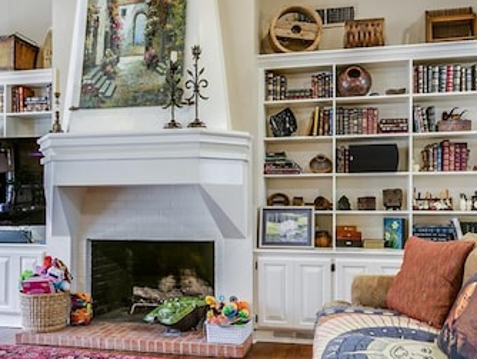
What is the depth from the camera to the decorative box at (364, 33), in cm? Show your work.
Edge pixels: (343, 33), (385, 33)
Actual span across the line of sight ≈ 32.9 cm
Apparent span = 385 - 343 = 42 px
Focal length ≈ 490 px
Distance from the camera = focal length × actual span / apparent span = 490 × 32.9 / 42 = 383.8 cm
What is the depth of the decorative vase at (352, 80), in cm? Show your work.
Edge pixels: (336, 81), (372, 81)
Actual span across the line of sight ≈ 28.5 cm
Apparent span = 372 - 336 = 36 px
Distance from the camera = focal length × actual span / apparent span = 490 × 28.5 / 36 = 387.9 cm
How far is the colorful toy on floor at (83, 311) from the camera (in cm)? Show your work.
Edge pixels: (82, 292), (82, 325)
Actual span across the line of sight ≈ 26.7 cm
Apparent span = 325 - 292 = 33 px
Distance from the camera = focal length × actual span / apparent span = 490 × 26.7 / 33 = 396.5 cm
